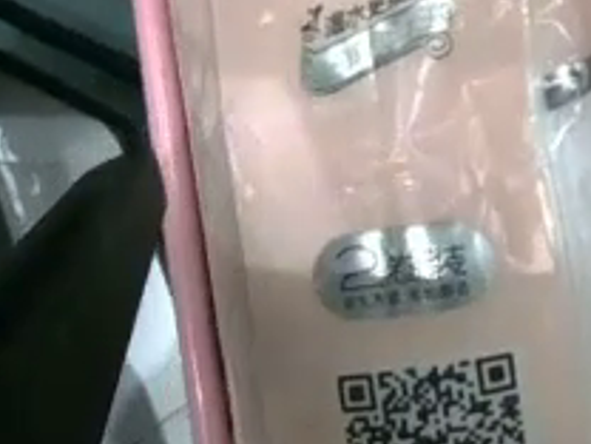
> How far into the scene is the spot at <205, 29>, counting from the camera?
around 0.152 meters
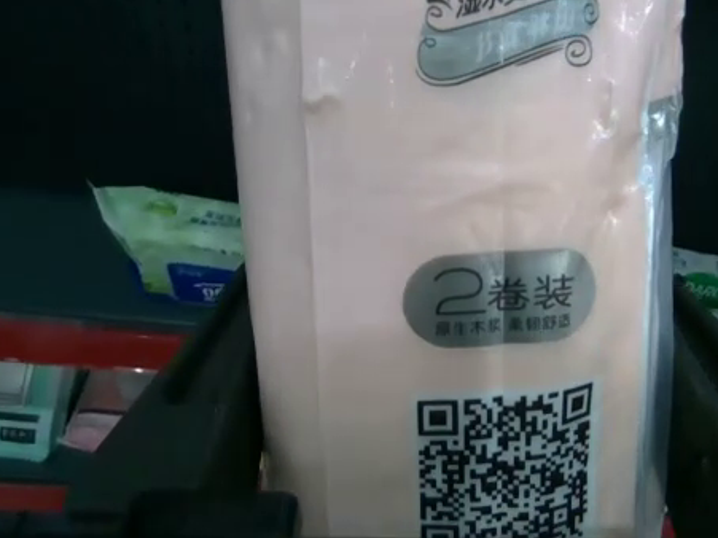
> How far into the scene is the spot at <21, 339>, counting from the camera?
around 0.448 meters
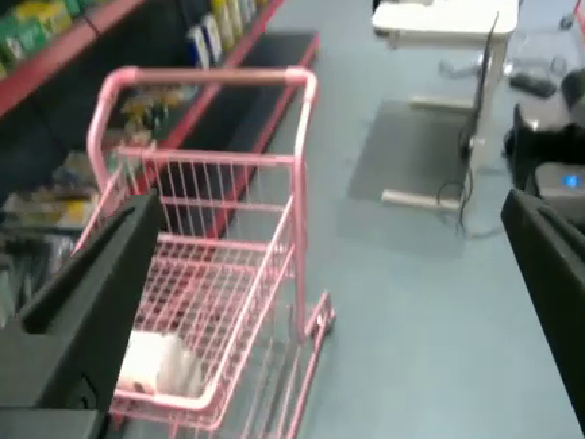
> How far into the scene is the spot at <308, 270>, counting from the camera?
around 1.555 meters
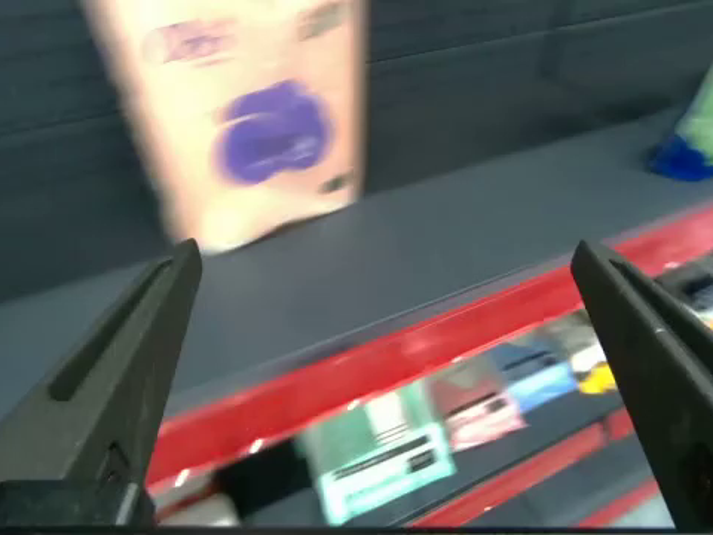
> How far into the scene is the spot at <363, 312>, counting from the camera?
around 0.344 meters
